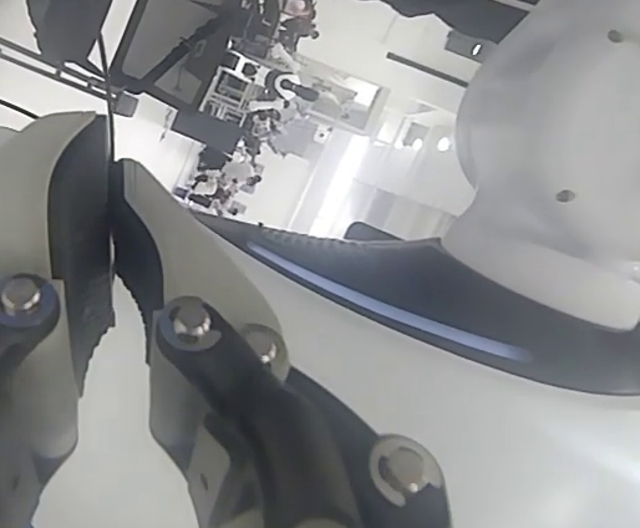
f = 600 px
1. Out of the point at (578, 110) and the point at (305, 20), which one is the farther away?
the point at (305, 20)
2. Roughly how far is the point at (578, 110) from the point at (484, 150) in the actual scene?
5.9 centimeters
3. Let me know how far beyond the point at (268, 258) the point at (259, 96) sits along the viewing direction.
372.8 centimeters
4. From this vantage point, how far off is the point at (45, 85)?
190.7 centimeters
5. Estimate how far the point at (45, 85) lies from the point at (305, 20) in the physical scene.
275.7 centimeters
